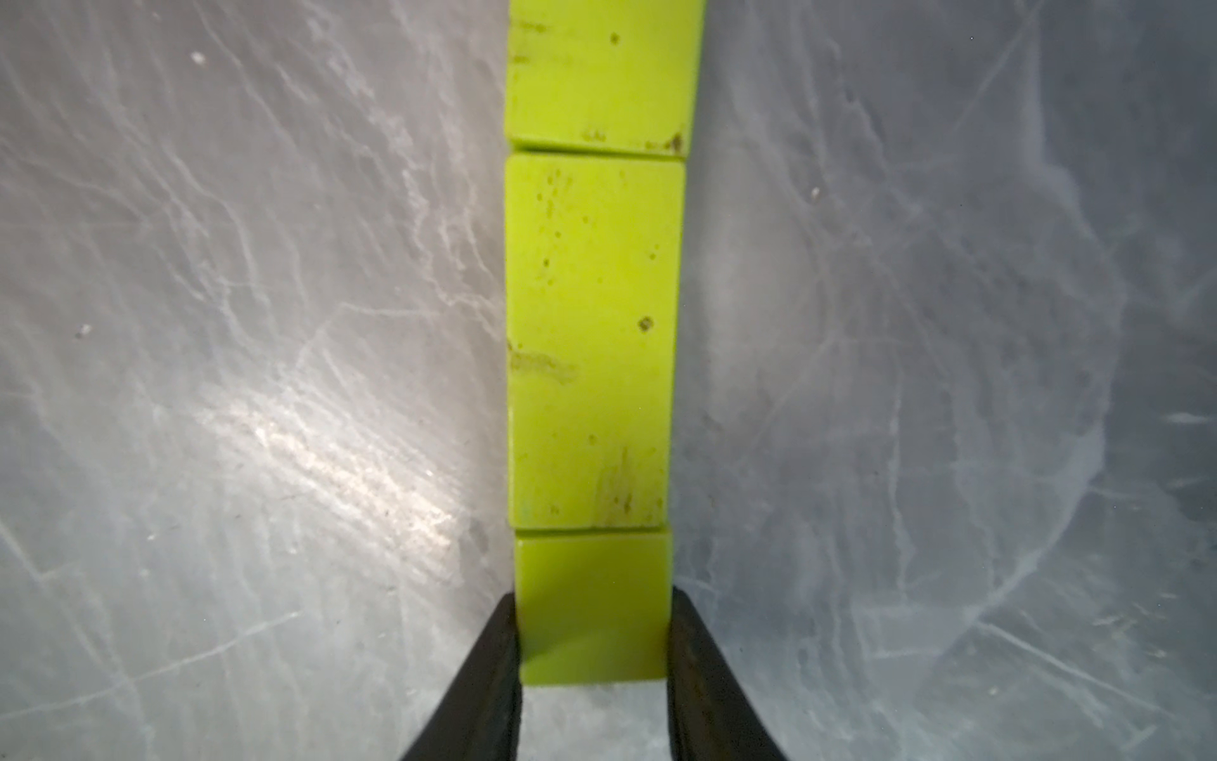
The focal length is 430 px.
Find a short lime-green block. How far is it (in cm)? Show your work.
Pixel: (592, 578)
Edge pixels: (516, 611), (670, 606)
Size in pixels = √((670 − 516)² + (611 − 606)²) = 154 px
Real size ≈ 3.0 cm
Depth = focal length × real size ÷ size in pixels = 430 × 3.0 ÷ 154 = 8.4 cm
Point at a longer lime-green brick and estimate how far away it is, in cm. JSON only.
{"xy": [592, 337], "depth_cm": 7.2}
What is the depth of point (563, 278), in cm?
7.0
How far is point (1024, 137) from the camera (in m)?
0.09
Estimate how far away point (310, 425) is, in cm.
8.8
